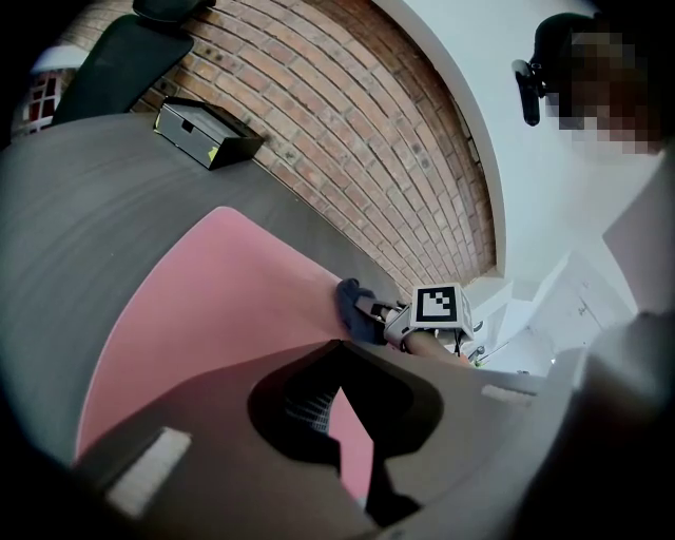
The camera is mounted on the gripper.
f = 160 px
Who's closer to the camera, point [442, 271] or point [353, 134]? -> point [353, 134]
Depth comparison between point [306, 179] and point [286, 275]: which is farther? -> point [306, 179]
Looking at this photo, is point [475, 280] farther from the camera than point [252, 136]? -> yep
